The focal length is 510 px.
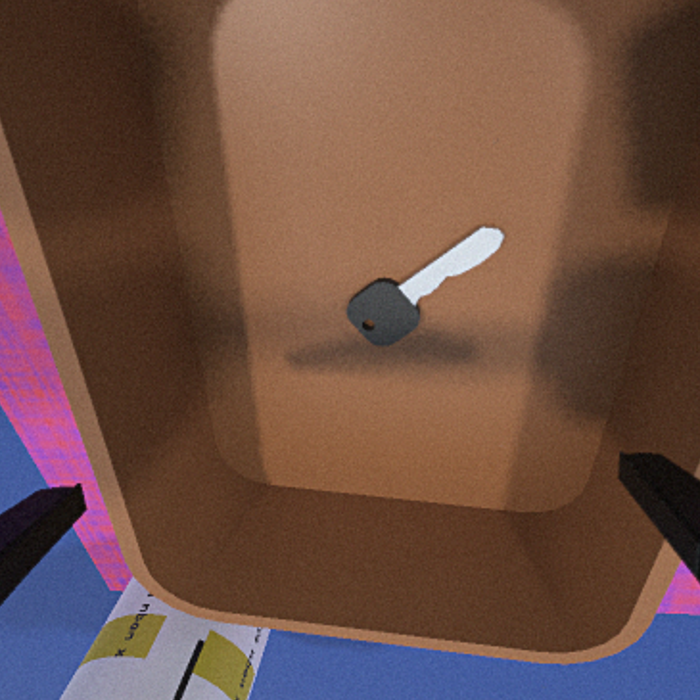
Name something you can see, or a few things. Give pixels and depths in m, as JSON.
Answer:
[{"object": "key", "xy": [401, 298], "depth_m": 0.147}, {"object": "bin", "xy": [382, 110], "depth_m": 0.123}]

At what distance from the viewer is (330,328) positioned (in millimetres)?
161

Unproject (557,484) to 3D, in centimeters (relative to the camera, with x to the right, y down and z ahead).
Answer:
(7.5, 4.7, 18.0)

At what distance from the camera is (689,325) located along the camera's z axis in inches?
4.33

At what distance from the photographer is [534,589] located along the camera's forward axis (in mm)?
165

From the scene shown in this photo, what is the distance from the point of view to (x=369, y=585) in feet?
0.557

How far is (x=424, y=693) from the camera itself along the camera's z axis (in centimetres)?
28.4

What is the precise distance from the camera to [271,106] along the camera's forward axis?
12.8cm

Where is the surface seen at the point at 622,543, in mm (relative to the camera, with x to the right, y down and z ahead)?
(78, 55, 143)

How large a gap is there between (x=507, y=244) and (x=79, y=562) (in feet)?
0.828

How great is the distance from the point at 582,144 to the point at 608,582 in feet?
0.409

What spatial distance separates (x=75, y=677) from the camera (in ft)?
0.619

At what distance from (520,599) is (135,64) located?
185 mm

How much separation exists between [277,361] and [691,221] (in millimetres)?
125

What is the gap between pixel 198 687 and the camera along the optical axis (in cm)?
18.2
